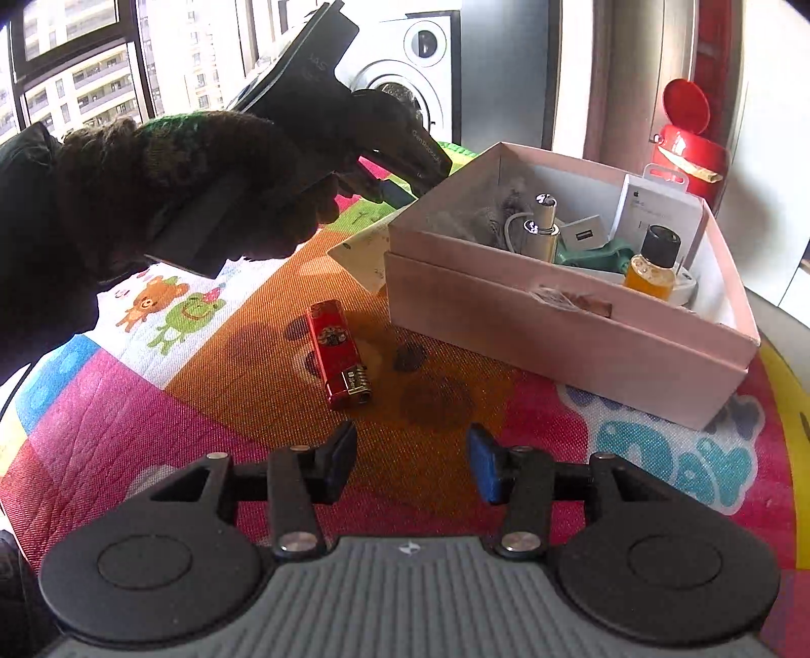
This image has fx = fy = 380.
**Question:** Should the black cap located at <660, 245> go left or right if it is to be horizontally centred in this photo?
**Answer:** left

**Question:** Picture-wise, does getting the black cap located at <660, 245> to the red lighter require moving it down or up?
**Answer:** down

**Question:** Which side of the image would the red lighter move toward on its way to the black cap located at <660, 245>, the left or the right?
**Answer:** right

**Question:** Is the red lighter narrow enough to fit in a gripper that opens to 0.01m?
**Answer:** no

